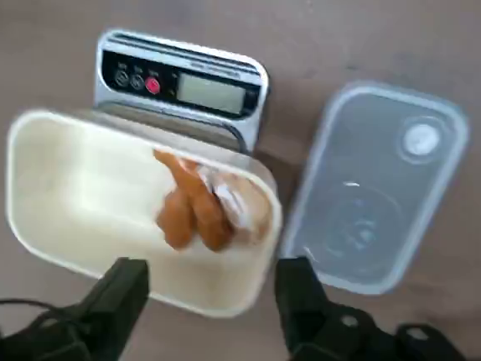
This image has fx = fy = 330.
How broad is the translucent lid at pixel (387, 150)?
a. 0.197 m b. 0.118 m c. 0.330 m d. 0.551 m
b. 0.118 m
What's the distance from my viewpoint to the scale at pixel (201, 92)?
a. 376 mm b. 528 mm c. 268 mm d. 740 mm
c. 268 mm
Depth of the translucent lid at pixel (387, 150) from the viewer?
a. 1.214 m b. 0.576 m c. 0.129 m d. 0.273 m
d. 0.273 m
